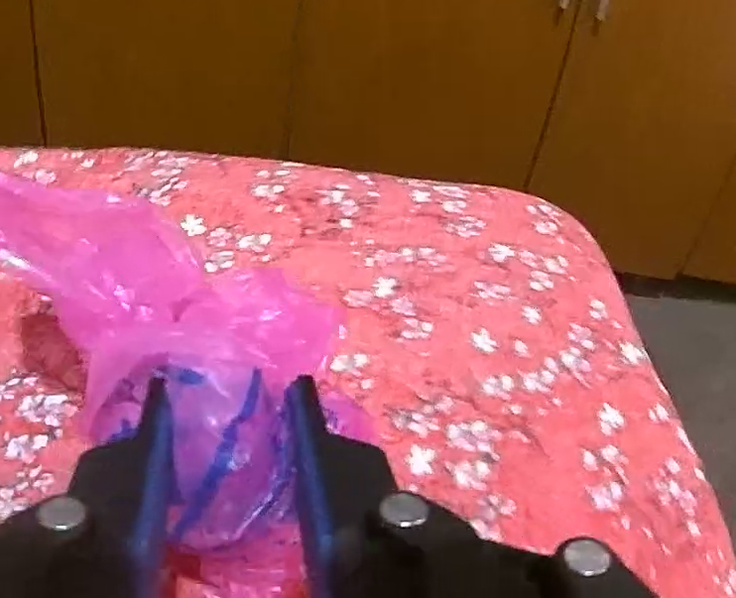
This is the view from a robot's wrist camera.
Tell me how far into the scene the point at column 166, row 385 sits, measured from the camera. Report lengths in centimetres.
I'd estimate 11.5 centimetres.
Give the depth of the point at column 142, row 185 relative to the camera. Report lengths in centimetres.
It's about 25.1 centimetres away.
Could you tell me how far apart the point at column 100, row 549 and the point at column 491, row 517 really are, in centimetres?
12.9 centimetres
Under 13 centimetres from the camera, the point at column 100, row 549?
Yes.
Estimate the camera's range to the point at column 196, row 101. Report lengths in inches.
Roughly 32.2 inches.
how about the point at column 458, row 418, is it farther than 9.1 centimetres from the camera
Yes.
